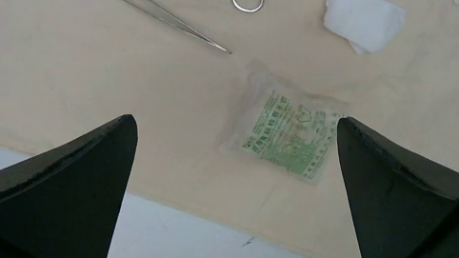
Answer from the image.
| remaining stroke from the fingertips to the green packet | 11.1 centimeters |
| range to the cloth sheet at 52,57 | 34.8 centimeters |
| sideways offset of the cloth sheet at 52,57 from fingertips | 18.2 centimeters left |
| L/R offset from the fingertips to the green packet | 3.6 centimeters right |
